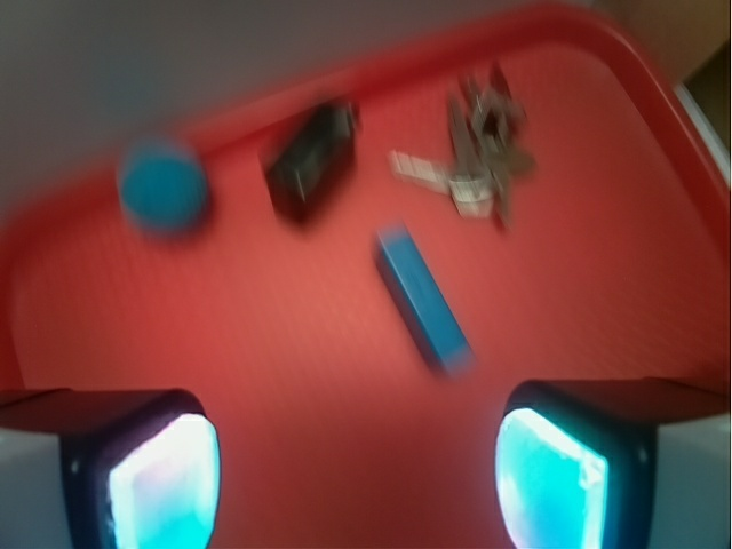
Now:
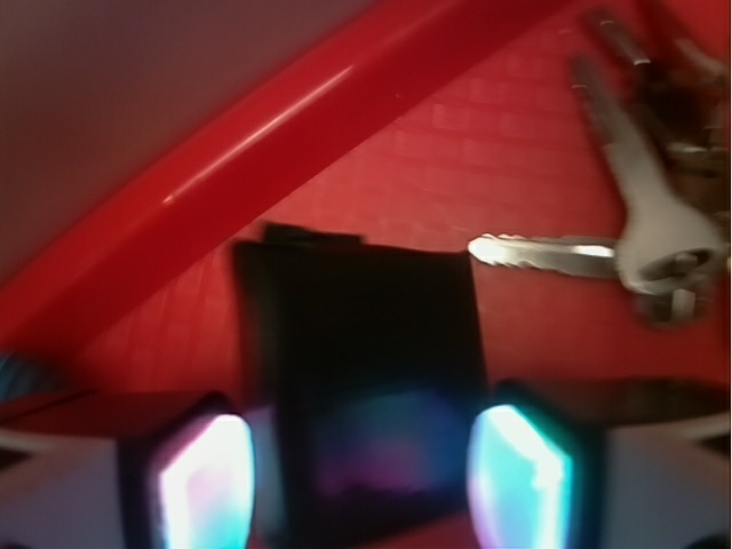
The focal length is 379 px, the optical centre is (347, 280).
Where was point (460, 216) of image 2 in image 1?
[385, 153]
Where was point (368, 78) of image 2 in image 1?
[357, 85]
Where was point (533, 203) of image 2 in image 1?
[418, 153]
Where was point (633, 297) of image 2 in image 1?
[452, 200]
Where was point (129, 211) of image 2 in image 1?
[245, 115]
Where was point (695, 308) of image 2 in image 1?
[479, 208]
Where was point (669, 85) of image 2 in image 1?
[487, 113]
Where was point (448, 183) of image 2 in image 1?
[383, 138]
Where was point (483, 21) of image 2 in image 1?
[412, 72]
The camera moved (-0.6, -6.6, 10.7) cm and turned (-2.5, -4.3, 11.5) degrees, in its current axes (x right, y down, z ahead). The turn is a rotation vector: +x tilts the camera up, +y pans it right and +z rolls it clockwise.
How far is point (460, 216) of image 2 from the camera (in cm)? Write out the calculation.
In image 1: (385, 153)
Lens distortion: small
Without the rotation = (385, 153) rotated by (2.5, 4.3, -11.5) degrees = (386, 125)
Parallax in y = 125 - 216 = -91 px
Pixels from centre = 125 - 280 = -155 px
Depth = (focal length × move down - pixels from centre × move ahead) / parallax = (379 × (-6.6) - (-155) × 10.7) / (-91) = (-2501.4 - (-1658.5)) / (-91) = -842.9 / (-91) = 9.3 cm
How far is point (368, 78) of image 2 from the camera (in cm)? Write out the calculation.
In image 1: (357, 85)
Lens distortion: small
Without the rotation = (357, 85) rotated by (2.5, 4.3, -11.5) degrees = (344, 63)
Parallax in x = 344 - 368 = -24 px
Pixels from centre = 344 - 347 = -3 px
Depth = (focal length × move right - pixels from centre × move ahead) / parallax = (379 × (-0.6) - (-3) × 10.7) / (-24) = (-227.4 - (-32.1)) / (-24) = -195.3 / (-24) = 8.1 cm
